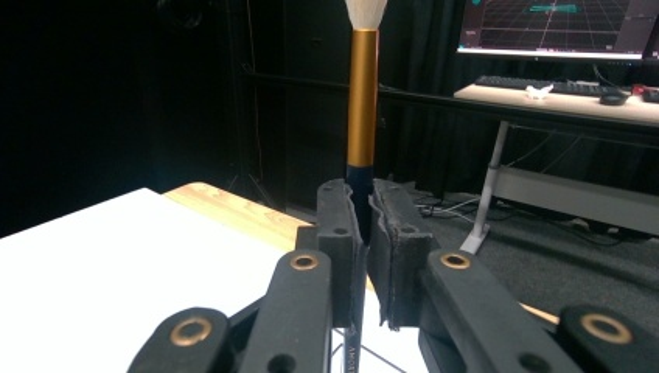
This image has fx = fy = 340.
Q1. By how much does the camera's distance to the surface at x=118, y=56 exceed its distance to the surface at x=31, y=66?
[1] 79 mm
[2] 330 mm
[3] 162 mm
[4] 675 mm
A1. [3] 162 mm

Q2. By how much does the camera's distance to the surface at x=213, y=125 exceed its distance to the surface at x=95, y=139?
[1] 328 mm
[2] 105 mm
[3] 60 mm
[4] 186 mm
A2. [1] 328 mm

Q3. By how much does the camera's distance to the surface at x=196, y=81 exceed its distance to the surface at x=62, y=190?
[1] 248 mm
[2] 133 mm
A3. [1] 248 mm

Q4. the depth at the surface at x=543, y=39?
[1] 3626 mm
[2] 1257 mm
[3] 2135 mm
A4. [2] 1257 mm

